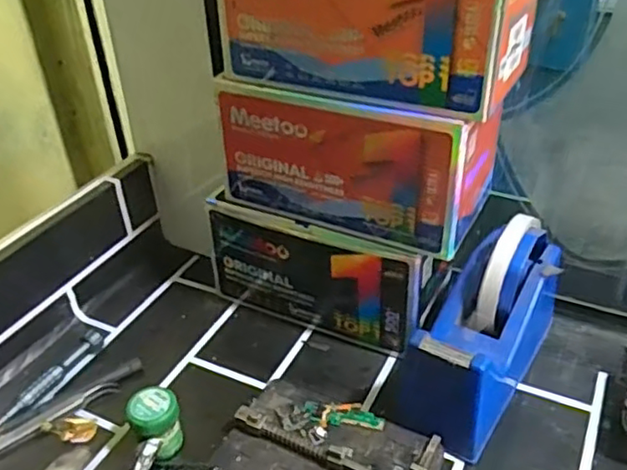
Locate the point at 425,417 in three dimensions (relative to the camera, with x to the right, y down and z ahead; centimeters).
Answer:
(7.1, 11.6, 40.1)

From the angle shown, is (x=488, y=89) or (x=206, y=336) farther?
(x=206, y=336)

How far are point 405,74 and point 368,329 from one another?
19.5 cm

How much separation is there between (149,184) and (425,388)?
0.309m

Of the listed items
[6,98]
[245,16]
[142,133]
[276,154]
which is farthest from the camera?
[6,98]

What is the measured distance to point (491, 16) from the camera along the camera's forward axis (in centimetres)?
32.7

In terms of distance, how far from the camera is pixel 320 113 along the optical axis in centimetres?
40.1

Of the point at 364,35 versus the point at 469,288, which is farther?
the point at 469,288

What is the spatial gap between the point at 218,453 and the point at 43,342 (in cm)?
18.5

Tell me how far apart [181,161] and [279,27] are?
23.2 centimetres

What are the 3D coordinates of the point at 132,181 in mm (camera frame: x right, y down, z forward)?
(-157, -46, 548)

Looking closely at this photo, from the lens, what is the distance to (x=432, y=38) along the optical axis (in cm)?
34.4

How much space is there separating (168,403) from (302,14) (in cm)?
25.1

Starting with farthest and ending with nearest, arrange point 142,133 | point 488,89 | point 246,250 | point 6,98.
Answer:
point 6,98 → point 142,133 → point 246,250 → point 488,89

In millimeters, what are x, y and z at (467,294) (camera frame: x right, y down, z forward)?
(107, 41, 442)

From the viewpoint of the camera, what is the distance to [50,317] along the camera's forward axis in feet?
1.632

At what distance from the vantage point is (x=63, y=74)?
0.951 metres

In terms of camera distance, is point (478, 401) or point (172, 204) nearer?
point (478, 401)

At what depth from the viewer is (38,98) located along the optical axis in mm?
923

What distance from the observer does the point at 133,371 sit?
46.6 cm

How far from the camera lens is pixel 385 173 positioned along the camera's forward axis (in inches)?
15.71

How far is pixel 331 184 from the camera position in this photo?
421 millimetres

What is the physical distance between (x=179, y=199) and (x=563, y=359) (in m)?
0.356
